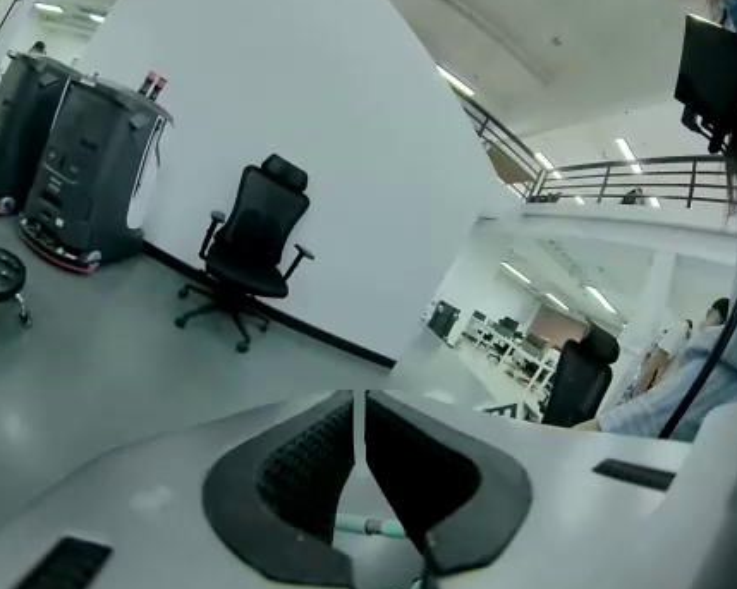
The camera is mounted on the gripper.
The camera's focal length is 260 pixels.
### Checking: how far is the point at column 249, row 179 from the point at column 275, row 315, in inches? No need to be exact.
42 inches

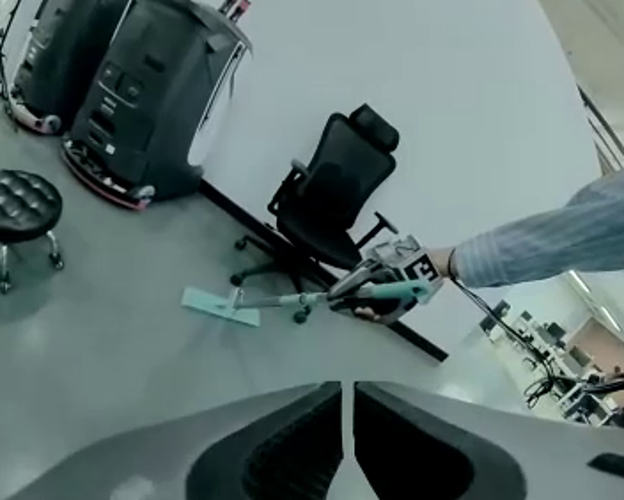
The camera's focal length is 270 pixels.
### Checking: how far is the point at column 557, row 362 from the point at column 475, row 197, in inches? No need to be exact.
235 inches

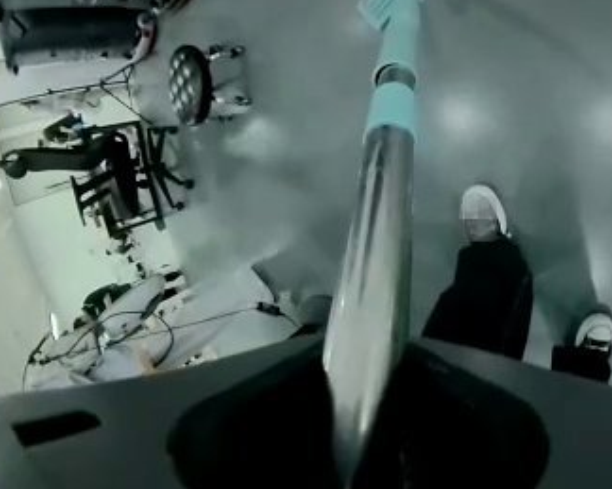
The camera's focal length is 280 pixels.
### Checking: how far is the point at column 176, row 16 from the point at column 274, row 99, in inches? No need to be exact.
42 inches

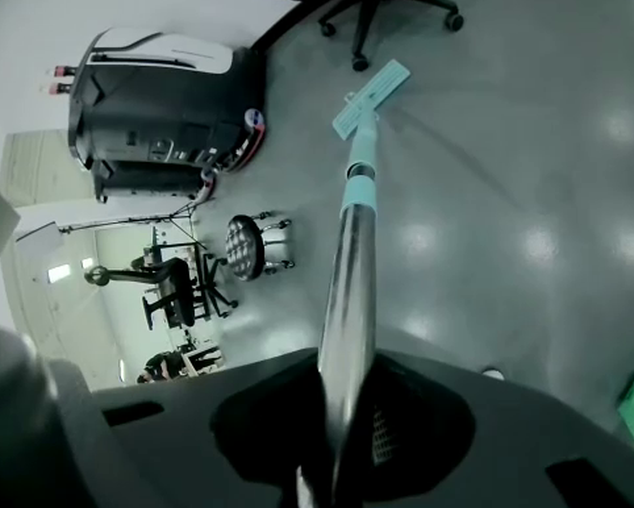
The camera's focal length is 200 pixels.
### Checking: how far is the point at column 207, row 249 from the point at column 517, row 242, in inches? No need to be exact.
96 inches

